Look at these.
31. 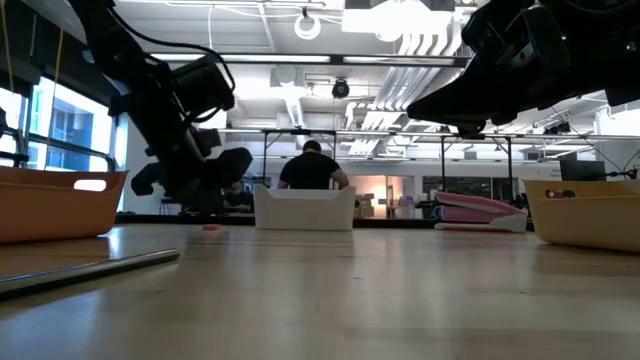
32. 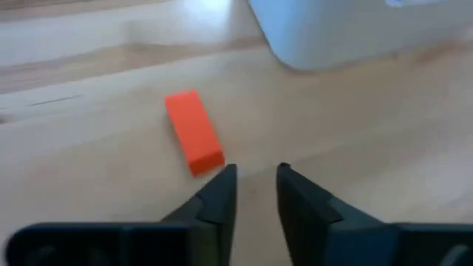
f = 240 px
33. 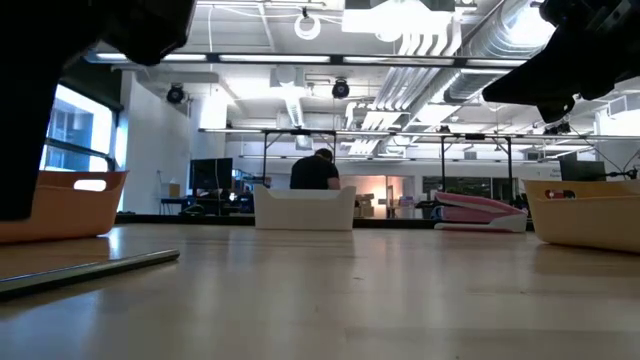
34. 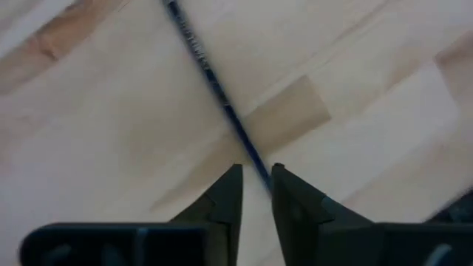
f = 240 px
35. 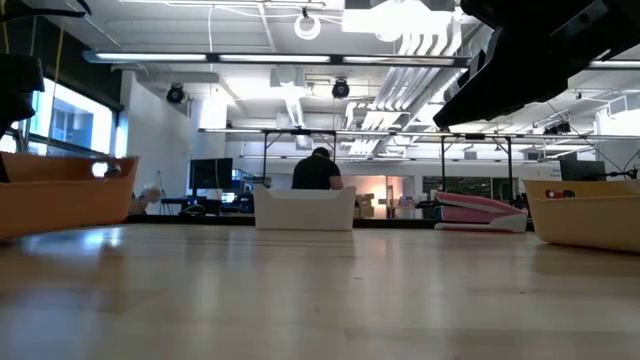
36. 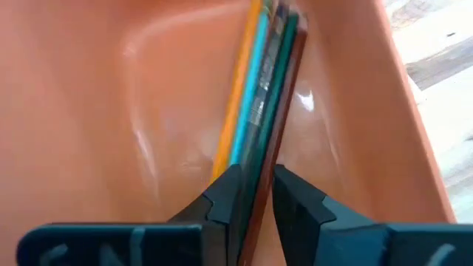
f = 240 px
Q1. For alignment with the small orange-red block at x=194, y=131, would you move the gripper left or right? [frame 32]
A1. With the gripper as reference, the small orange-red block at x=194, y=131 sits to the left.

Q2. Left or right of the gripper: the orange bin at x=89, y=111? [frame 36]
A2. The side of the gripper that the orange bin at x=89, y=111 is on is the left.

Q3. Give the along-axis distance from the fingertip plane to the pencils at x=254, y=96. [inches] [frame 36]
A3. The fingertips would come level with the pencils at x=254, y=96 after a forward move of 1.1 inches.

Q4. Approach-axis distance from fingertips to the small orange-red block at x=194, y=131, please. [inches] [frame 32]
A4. Moving straight along its axis, the tool tip reaches the level of the small orange-red block at x=194, y=131 after 1.2 inches.

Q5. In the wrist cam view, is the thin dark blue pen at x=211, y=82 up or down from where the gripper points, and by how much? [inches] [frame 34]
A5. The vertical component of the thin dark blue pen at x=211, y=82's offset from the gripper axis, in the wrist image, is 1.5 inches up.

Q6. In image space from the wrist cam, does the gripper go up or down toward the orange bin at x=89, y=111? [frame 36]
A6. In the gripper's camera frame, the direction toward the orange bin at x=89, y=111 is up.

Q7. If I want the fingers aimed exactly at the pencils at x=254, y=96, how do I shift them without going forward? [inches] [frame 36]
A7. The horizontal and vertical correction to target the pencils at x=254, y=96 is 0.1 inches to the left and 1.2 inches up.

